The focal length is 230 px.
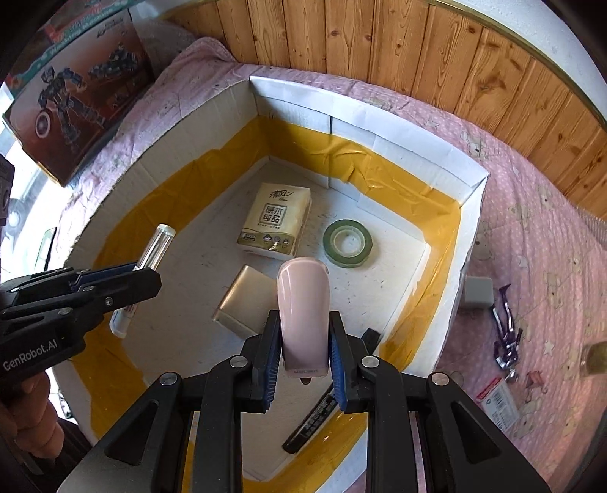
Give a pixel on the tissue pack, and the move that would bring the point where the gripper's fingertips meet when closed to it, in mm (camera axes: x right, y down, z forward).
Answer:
[275,220], offset (-28, -71, 85)

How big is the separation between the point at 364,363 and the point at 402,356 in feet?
0.20

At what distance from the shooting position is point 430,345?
3.79 inches

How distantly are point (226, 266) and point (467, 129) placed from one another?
0.44 m

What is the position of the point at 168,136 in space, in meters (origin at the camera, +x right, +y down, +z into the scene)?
(-0.107, -0.096, 0.144)

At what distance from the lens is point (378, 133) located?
0.496 feet

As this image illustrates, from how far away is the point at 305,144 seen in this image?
0.695 feet

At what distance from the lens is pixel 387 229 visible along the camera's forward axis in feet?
0.76

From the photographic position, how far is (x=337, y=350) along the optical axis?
0.289 feet

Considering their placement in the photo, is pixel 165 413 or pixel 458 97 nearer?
pixel 165 413

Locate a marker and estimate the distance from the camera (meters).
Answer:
(322,413), 0.164 meters

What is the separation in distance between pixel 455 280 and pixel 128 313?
0.625ft

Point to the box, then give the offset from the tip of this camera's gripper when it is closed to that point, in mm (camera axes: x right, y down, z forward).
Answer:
(417, 144), offset (80, -117, 9)

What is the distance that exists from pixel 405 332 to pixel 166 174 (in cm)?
22.5

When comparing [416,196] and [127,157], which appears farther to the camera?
[127,157]

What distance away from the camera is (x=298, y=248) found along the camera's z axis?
0.758ft

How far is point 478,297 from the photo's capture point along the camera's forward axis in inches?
7.14

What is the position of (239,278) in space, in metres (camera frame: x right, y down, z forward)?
(-0.050, 0.016, 0.177)

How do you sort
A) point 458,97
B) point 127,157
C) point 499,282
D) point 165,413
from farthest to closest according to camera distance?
1. point 127,157
2. point 458,97
3. point 499,282
4. point 165,413

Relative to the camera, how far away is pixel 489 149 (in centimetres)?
27.5
